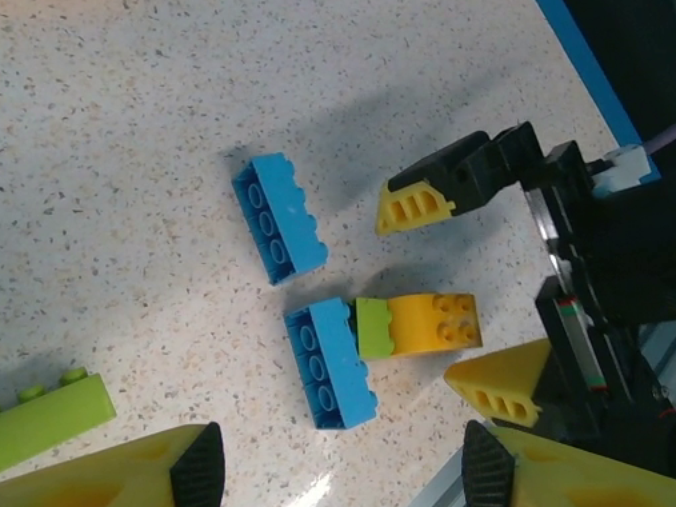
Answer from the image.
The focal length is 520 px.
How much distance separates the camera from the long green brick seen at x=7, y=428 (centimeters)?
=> 18.2 cm
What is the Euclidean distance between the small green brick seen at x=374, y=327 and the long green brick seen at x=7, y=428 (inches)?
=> 6.5 in
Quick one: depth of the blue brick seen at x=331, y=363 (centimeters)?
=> 25.4 cm
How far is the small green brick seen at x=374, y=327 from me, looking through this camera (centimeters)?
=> 27.3 cm
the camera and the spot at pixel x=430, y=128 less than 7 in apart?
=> No
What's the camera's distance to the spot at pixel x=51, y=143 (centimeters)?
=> 24.7 cm
